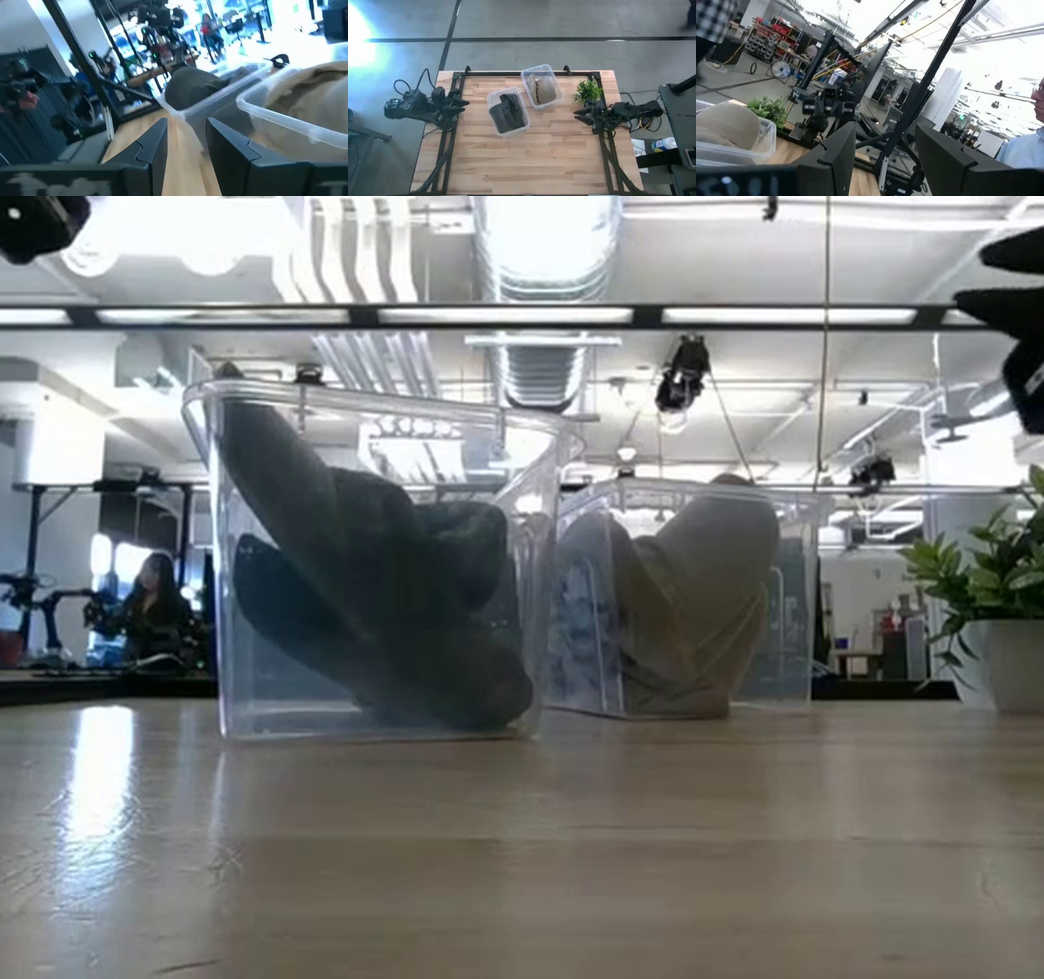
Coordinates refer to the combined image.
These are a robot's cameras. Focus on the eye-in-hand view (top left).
### How far should I advance the hand so its fingertips are level with the tan hat near 310,92, in cm?
16.3 centimetres

### How far should I advance the hand so its fingertips are level with the dark hat near 196,88, in cm?
33.0 centimetres

### What's the sideways correction so the jaws line up with the tan hat near 310,92, in cm?
20.2 centimetres right

